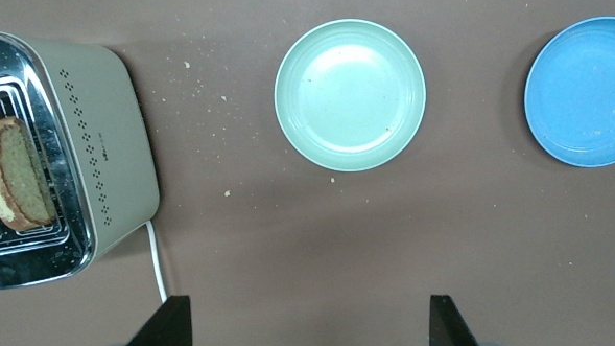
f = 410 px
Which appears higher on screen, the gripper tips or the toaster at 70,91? the toaster at 70,91
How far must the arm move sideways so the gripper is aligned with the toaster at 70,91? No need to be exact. 10 inches to the left
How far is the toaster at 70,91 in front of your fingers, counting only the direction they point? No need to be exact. 10 inches
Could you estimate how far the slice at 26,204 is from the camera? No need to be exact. 14 inches
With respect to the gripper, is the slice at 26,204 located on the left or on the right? left
